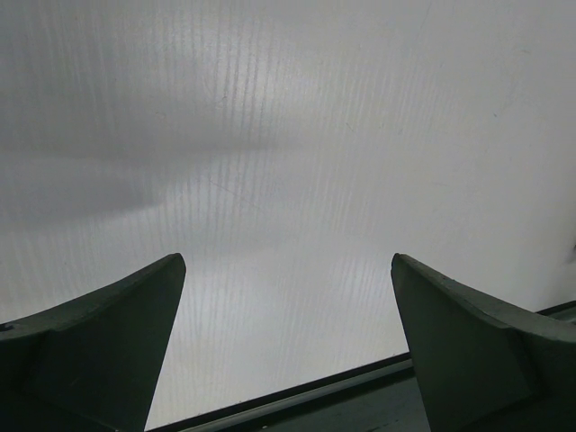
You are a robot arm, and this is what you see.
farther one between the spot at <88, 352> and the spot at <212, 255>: The spot at <212, 255>
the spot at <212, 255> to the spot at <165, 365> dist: 0.08 metres
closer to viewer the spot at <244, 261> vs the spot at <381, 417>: The spot at <244, 261>
